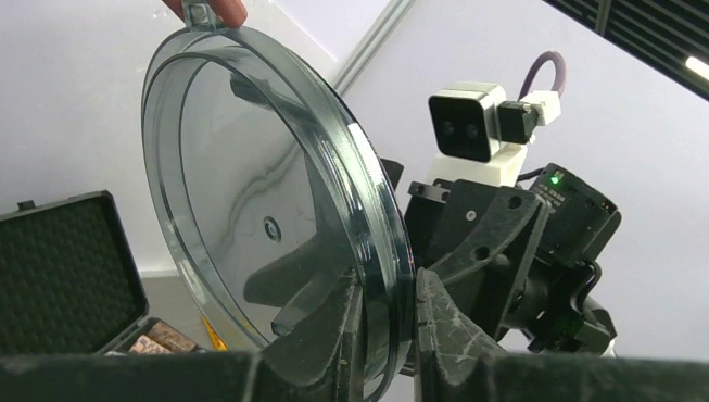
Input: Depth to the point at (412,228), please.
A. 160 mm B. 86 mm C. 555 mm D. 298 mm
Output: D.
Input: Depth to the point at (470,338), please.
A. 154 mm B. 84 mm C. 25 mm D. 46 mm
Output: B.
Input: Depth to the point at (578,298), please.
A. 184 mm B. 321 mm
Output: B.
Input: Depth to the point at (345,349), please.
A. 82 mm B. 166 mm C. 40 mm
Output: A.
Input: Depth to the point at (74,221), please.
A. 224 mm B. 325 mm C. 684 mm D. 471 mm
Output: C.
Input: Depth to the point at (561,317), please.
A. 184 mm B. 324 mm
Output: B.
